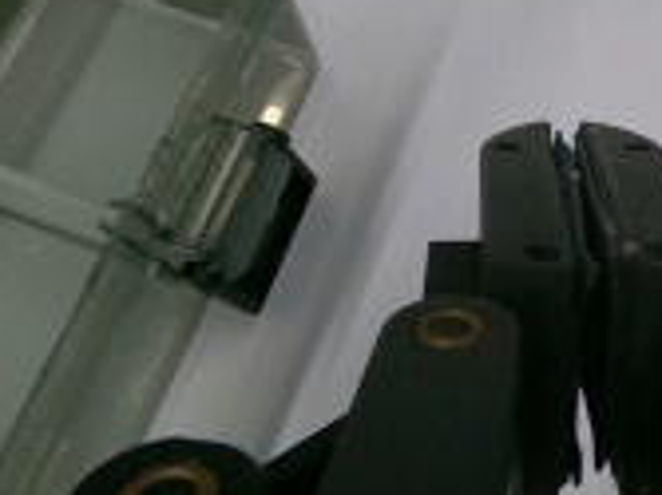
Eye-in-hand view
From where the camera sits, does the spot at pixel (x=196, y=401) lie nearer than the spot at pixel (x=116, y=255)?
no
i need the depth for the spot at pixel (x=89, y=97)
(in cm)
17.9
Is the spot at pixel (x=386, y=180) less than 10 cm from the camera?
no
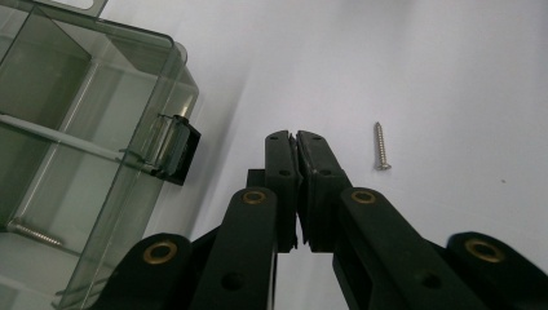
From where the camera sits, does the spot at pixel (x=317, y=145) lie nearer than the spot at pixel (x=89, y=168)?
yes
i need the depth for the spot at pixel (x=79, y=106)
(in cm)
14.7
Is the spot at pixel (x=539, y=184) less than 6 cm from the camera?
no
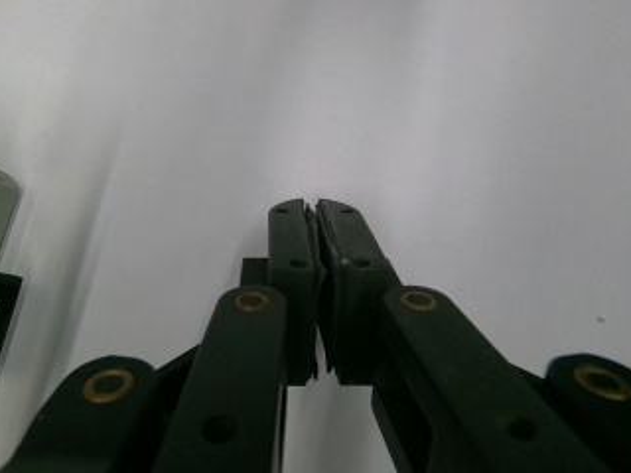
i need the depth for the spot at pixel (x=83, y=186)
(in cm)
11.2
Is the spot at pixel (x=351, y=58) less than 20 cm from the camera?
yes
